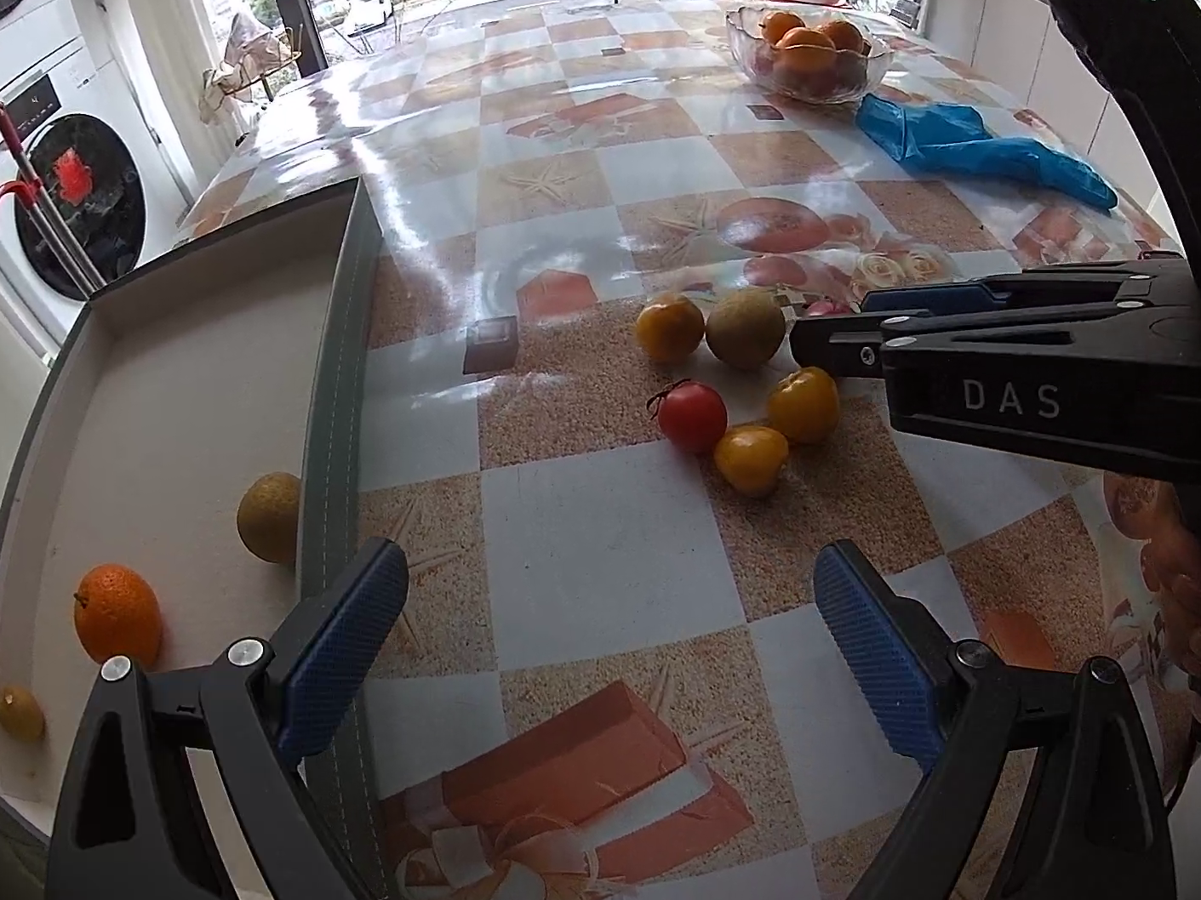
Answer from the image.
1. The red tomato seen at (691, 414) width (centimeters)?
I'd estimate 2.0 cm.
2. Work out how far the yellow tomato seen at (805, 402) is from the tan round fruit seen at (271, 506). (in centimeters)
~15.7 cm
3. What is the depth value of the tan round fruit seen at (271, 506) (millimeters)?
Somewhere near 126 mm.
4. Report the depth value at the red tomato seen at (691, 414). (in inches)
5.8 in.
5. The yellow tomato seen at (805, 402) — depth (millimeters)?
About 143 mm.
